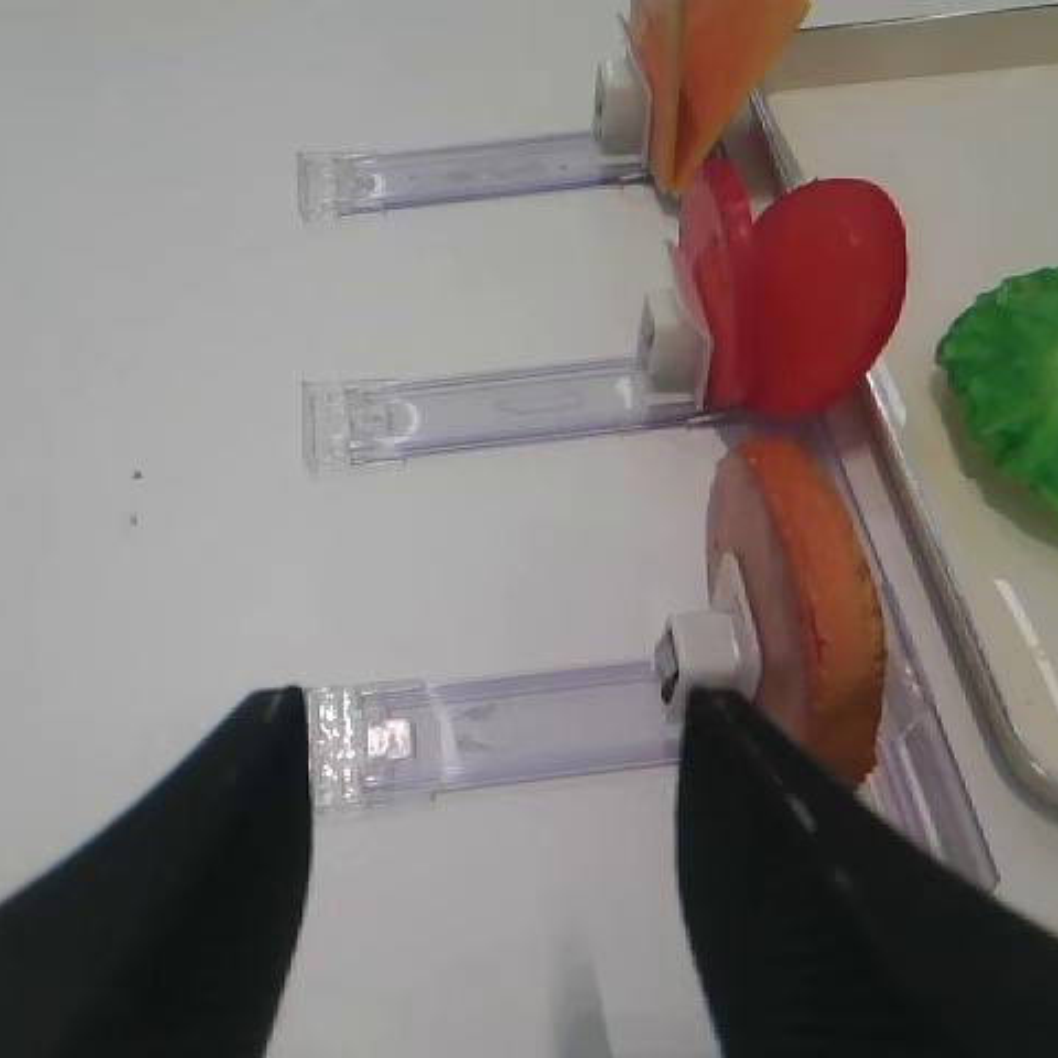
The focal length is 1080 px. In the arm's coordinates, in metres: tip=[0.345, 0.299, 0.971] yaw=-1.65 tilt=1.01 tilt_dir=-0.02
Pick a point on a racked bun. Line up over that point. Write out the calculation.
Racked bun: at (796, 600)
Spot straight below the gripper: (553, 1041)
Error right in the picture ≈ 0.062 m
Error up in the picture ≈ 0.074 m
Picture right, in the arm's axes = (cos(yaw), sin(yaw)) = (cos(-1.65), sin(-1.65)) = (-0.079, -0.997)
Picture up, in the arm's axes = (-sin(yaw), cos(yaw)) = (0.997, -0.079)
Move = error right × picture right + error up × picture up = 0.062 × (-0.079, -0.997) + 0.074 × (0.997, -0.079) = (0.069, -0.068) m
Goal = tip + move = (0.345, 0.299) + (0.069, -0.068) = (0.414, 0.231) m
Distance to move = √(0.069² + (-0.068)²) = 0.097 m
Already lined up (within 0.02 m)? 0.097 ≥ 0.02, so no
